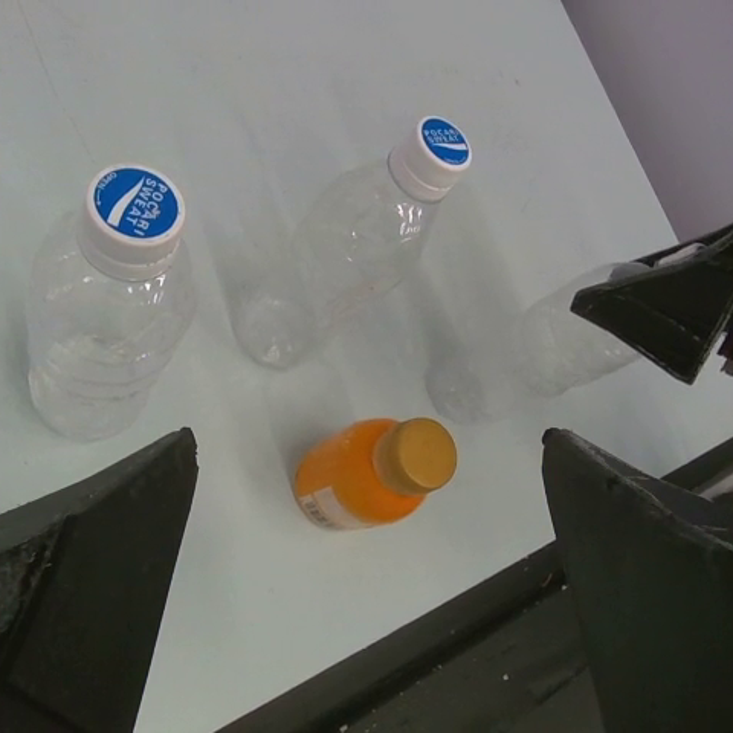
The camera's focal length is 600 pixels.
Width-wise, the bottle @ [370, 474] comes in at 5.9 centimeters.
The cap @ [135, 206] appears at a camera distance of 18.3 centimeters.
